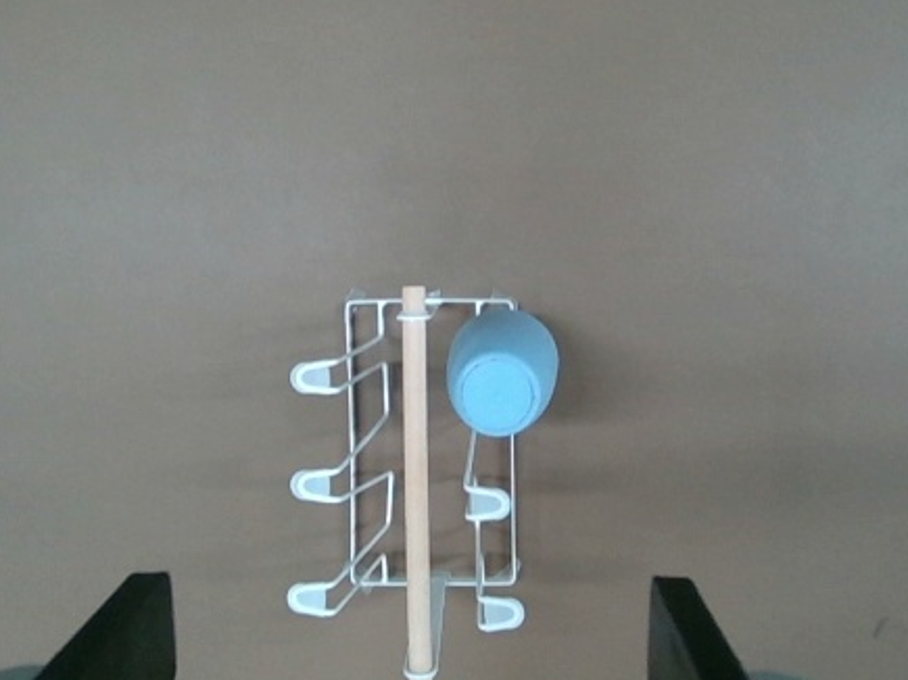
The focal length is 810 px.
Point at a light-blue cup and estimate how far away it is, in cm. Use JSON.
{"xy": [504, 351], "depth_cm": 48.6}
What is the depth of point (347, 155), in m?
0.64
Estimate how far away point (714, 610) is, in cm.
65.5
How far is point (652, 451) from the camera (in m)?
0.65
